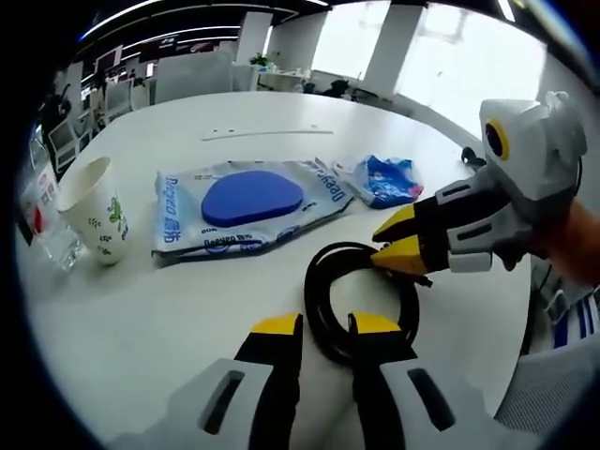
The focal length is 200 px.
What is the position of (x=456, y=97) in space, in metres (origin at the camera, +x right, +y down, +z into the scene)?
(1.561, -1.523, 1.453)

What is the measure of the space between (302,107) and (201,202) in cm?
56.5

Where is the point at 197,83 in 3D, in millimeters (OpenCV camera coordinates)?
(-648, -787, 689)

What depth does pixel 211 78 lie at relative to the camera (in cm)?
71.6

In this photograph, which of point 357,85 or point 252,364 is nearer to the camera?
point 252,364

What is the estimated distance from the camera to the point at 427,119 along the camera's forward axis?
1826 millimetres

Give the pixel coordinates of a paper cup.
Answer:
[98,211]

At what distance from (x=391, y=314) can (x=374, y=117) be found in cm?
84.5

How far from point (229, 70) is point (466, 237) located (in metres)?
1.25

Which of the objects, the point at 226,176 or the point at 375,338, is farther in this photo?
the point at 226,176

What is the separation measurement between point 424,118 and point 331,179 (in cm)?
241.1

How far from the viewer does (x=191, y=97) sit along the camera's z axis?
0.56 meters

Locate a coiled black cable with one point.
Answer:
(316, 298)

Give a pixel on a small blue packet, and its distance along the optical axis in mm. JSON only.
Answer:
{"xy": [386, 177], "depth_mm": 290}

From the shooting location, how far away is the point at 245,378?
0.05m

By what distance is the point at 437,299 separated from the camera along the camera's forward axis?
17.2cm

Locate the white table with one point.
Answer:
[142,319]

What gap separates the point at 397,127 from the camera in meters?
0.74

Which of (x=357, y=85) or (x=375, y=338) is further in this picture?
(x=357, y=85)

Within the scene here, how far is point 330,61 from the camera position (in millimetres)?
2723

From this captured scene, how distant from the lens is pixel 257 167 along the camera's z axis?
23.4 cm

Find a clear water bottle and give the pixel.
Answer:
(37,220)
